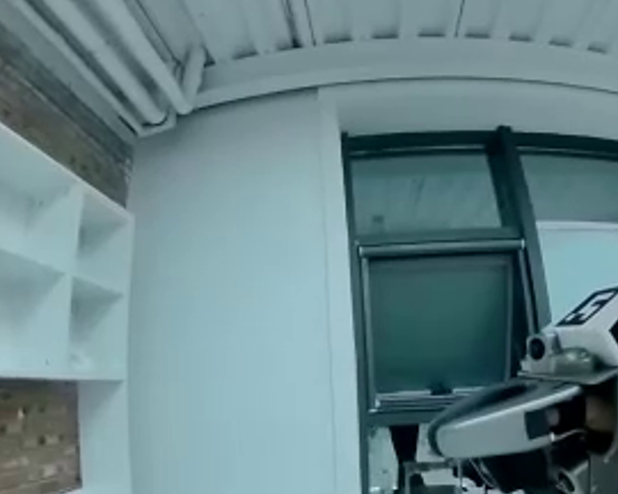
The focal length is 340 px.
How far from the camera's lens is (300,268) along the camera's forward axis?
1.492 meters

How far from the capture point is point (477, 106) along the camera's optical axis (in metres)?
1.819

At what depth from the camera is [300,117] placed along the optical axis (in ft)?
5.933

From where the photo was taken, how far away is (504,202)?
1.888 meters

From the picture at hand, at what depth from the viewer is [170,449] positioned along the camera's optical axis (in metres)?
1.255

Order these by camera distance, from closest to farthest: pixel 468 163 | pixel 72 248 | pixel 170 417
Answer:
pixel 72 248 < pixel 170 417 < pixel 468 163

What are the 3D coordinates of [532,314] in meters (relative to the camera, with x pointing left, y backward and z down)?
(-1.113, -1.529, 0.284)

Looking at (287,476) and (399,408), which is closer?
(287,476)

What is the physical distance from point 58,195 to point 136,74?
2.299 feet

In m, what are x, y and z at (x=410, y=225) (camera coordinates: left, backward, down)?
(-0.566, -1.940, -0.134)

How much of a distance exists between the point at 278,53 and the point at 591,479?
2.110 m

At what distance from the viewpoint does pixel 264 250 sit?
5.076ft

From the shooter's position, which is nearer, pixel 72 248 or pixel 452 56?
pixel 72 248

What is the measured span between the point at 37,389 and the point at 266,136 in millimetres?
1525

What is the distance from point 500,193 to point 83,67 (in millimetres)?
2171

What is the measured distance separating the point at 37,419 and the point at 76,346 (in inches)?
12.49

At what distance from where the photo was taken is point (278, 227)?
1582 millimetres

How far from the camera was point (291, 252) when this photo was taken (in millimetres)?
1526

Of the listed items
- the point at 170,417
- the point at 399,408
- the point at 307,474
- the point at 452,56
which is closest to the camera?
the point at 307,474

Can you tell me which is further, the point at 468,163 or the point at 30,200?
the point at 468,163

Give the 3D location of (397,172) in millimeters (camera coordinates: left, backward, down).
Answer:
(-512, -2069, -450)

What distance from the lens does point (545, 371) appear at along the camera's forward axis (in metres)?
0.227

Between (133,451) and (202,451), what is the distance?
35.6 cm
